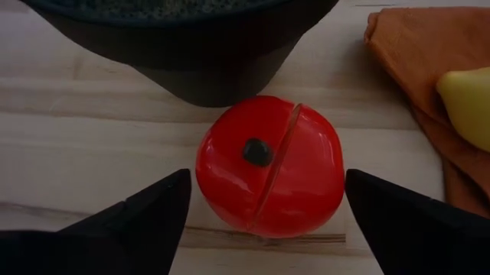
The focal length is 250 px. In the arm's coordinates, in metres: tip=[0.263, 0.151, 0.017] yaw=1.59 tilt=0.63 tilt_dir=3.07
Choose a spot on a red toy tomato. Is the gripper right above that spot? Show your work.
Red toy tomato: at (267, 176)
Going straight down, the gripper lands at: (269, 183)
Gap right in the picture ≈ -0.004 m
Gap up in the picture ≈ 0.000 m
Picture right, in the arm's axes = (cos(yaw), sin(yaw)) = (cos(1.59), sin(1.59)) = (-0.019, 1.000)
Picture up, in the arm's axes = (-sin(yaw), cos(yaw)) = (-1.000, -0.019)
Move = gap right × picture right + gap up × picture up = -0.004 × (-0.019, 1.000) + 0.000 × (-1.000, -0.019) = (0.000, -0.004) m
New position = tip + move = (0.263, 0.151) + (0.000, -0.004) = (0.263, 0.147) m
Length of the move = √(0.000² + (-0.004)²) = 0.004 m
Lined up (within 0.02 m)? 0.004 < 0.02, so yes
